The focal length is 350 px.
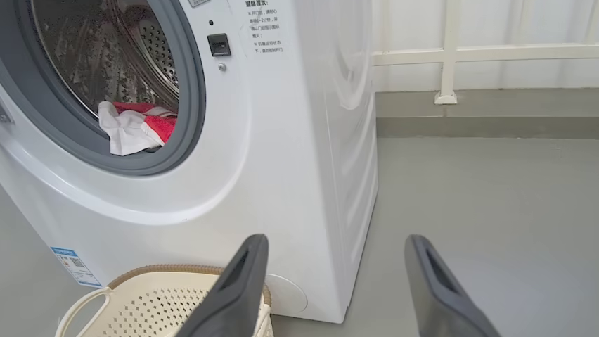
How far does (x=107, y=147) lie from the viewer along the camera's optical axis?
56.4 cm

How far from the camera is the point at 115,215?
22.46 inches

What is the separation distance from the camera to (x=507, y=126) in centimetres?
105.1

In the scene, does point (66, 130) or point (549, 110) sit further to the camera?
point (549, 110)

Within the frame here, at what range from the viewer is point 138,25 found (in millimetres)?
767

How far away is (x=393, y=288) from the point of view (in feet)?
2.05

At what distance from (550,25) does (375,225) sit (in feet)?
2.89

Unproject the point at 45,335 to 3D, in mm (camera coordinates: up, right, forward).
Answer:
(-334, -511, 677)

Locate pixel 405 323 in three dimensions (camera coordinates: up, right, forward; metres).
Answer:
(-0.266, 0.180, 0.552)

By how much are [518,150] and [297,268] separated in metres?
0.83

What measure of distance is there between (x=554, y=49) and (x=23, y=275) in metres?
1.62

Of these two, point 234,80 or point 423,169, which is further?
point 423,169

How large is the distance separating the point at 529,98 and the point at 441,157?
41.1cm

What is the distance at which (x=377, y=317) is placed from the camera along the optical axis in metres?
0.57

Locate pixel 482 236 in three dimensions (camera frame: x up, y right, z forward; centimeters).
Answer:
(-14.4, 39.5, 70.7)

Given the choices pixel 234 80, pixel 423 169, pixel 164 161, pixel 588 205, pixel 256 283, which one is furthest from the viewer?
pixel 423 169

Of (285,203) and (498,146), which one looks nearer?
(285,203)

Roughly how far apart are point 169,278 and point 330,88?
1.349 feet

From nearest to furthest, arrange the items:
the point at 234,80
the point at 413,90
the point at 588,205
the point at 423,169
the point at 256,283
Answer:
1. the point at 256,283
2. the point at 234,80
3. the point at 588,205
4. the point at 423,169
5. the point at 413,90

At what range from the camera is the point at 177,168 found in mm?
500

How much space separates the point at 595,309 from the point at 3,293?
124.9 centimetres

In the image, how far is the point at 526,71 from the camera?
46.75 inches

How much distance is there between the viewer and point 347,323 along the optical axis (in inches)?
22.56
